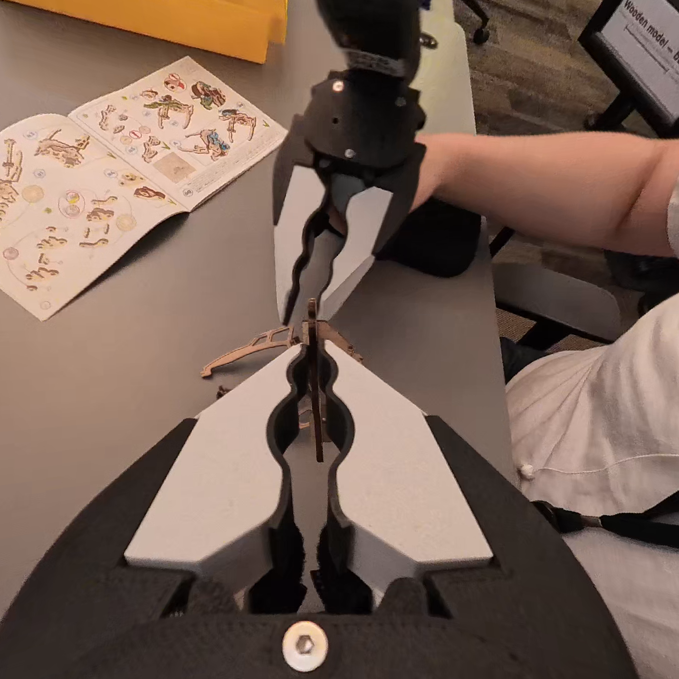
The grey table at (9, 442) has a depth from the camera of 22.4 centimetres.
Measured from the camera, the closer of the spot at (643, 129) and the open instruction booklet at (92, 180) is the open instruction booklet at (92, 180).
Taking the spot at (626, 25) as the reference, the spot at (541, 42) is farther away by 172.9 centimetres.
